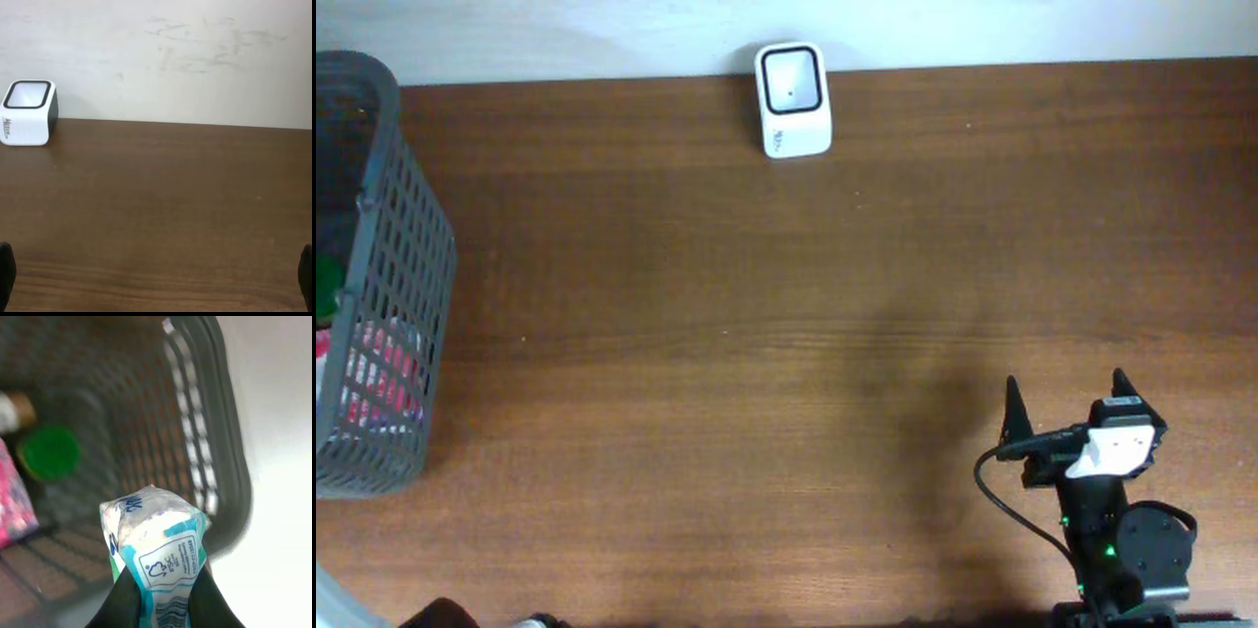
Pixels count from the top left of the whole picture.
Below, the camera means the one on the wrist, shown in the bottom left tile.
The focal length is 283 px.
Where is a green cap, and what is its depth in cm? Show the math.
Pixel: (48, 452)
Edges: (20, 464), (76, 441)
Size in pixels = √((76 - 20)² + (464 - 441)²) = 61 px
Actual size ≈ 7.5 cm
Depth = focal length · actual size / size in pixels = 283 · 7.5 / 61 = 34.8 cm
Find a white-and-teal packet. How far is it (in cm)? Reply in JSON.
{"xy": [154, 533], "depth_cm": 7.4}
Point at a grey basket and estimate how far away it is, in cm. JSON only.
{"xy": [223, 446], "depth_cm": 35.4}
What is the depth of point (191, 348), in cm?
36.1
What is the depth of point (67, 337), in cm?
33.1
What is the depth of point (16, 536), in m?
0.357
